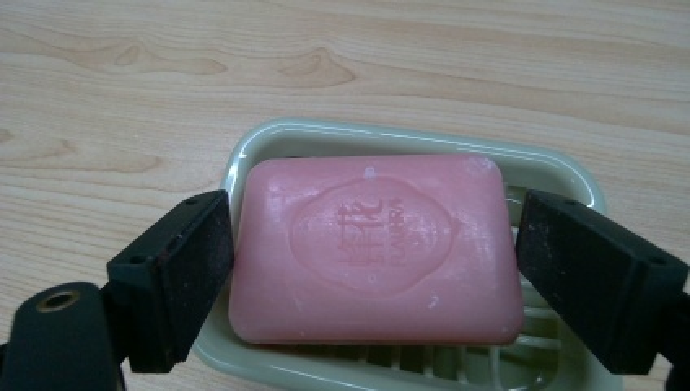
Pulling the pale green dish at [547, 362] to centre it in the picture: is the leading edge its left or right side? left
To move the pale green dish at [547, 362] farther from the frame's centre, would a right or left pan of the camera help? left
